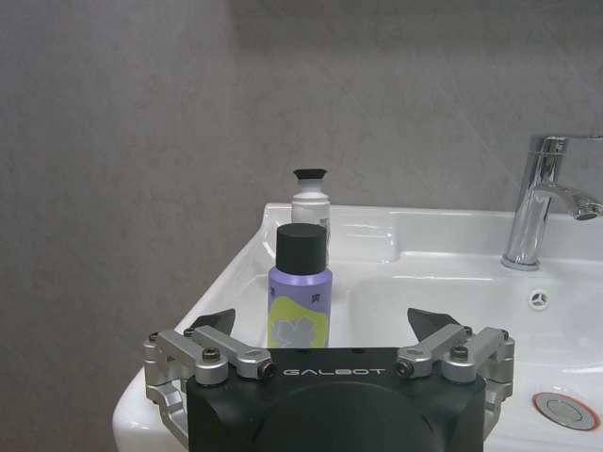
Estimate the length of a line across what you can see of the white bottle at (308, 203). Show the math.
Real size ≈ 3.9 cm
Opposite edges: (291, 203), (330, 203)
Size in pixels = 330 - 291 = 39 px
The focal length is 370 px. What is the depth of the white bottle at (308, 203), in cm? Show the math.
Distance from the camera = focal length * real size / size in pixels = 370 * 3.9 / 39 = 37.0 cm
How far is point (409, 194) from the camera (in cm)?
58.8
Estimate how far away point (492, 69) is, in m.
0.53
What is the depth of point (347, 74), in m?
0.55
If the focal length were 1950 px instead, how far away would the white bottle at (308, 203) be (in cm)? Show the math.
Distance from the camera = focal length * real size / size in pixels = 1950 * 3.9 / 39 = 195.0 cm
